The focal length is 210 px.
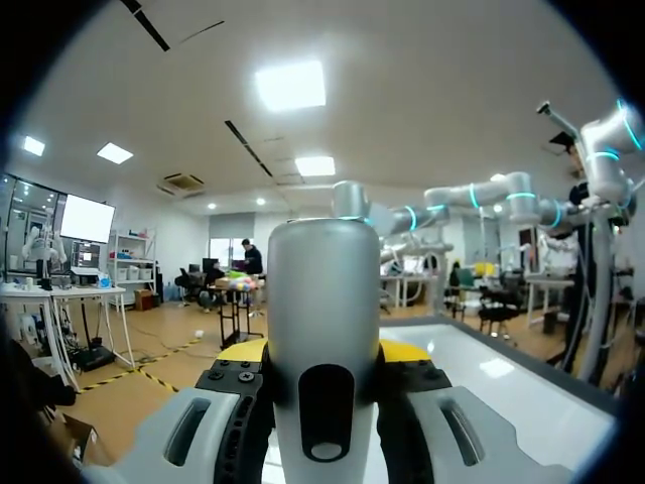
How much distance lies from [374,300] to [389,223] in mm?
591

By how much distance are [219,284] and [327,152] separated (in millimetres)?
2311

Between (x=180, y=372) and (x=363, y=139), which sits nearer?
(x=180, y=372)

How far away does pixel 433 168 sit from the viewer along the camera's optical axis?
3.162 meters

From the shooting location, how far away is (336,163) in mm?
3275

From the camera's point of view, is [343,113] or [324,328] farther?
[343,113]

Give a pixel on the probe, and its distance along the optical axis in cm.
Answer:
(323, 303), 7.2 cm

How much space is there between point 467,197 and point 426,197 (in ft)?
0.659

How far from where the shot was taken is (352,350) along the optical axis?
0.236 feet

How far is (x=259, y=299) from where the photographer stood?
465.9cm

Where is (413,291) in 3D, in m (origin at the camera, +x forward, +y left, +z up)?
(4.553, -1.968, -0.972)

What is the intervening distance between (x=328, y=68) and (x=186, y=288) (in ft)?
17.084

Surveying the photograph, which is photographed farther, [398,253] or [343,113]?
[343,113]

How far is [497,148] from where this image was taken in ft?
7.055

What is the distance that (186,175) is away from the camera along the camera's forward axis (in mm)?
3133

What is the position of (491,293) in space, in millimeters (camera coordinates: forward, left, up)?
(1673, -1665, -453)

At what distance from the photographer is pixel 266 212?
17.426 ft

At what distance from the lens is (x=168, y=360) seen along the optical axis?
1464mm
